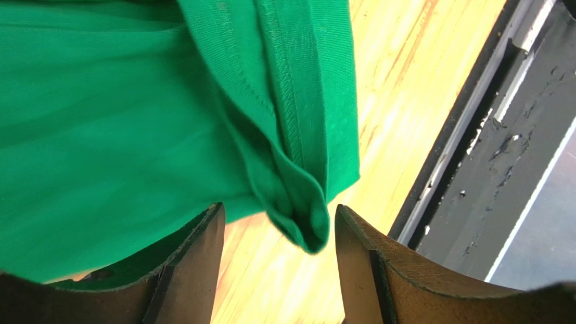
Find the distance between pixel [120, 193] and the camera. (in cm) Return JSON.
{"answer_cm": 14.0}
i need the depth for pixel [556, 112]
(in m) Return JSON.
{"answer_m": 0.306}
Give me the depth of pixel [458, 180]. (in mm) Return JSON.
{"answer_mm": 277}
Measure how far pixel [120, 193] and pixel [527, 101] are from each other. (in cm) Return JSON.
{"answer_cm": 31.6}
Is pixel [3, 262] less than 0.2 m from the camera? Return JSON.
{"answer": true}
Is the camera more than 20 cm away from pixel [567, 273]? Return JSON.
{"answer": true}
